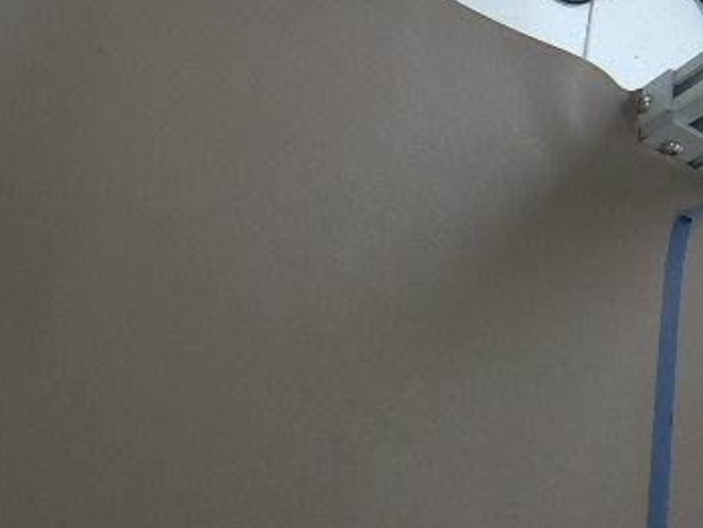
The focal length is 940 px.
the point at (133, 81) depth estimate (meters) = 0.36
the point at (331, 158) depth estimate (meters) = 0.39
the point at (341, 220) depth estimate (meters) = 0.38
